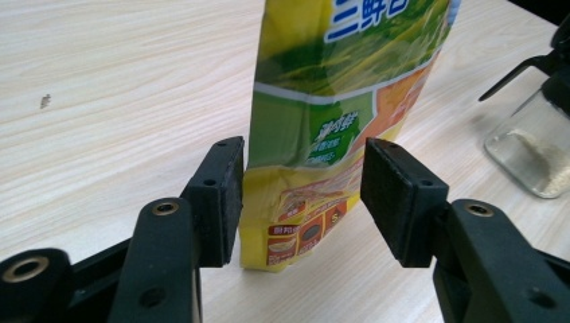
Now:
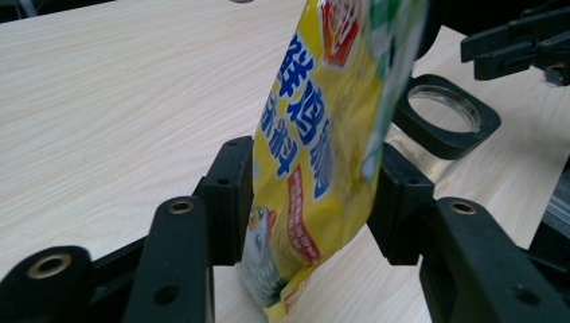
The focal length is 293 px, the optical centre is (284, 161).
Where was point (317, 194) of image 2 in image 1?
moved
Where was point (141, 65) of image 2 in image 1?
[246, 22]
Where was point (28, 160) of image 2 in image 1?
[151, 102]
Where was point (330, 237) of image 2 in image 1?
moved
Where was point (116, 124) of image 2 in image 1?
[230, 77]
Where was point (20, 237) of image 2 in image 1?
[156, 178]
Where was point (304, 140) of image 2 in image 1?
moved
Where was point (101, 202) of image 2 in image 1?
hidden
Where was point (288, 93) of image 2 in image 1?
moved
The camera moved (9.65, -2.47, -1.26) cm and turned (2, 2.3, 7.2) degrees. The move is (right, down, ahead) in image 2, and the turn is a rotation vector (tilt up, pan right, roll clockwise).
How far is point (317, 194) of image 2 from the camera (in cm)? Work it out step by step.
In image 1: it moved, so can't triangulate
Depth ≈ 8.6 cm
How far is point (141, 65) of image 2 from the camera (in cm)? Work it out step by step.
In image 1: (246, 22)
Lens distortion: small
Corrected for the turn = (246, 22) rotated by (-2, -2.3, -7.2) degrees = (218, 40)
Parallax in x = 218 − 141 = 77 px
Pixels from centre = 218 − 284 = -66 px
Depth = (focal length × move right − pixels from centre × move ahead) / parallax = (293 × 9.65 − (-66) × (-1.26)) / 77 = (2827.45 − 83.16) / 77 = 2744.29 / 77 = 35.6 cm
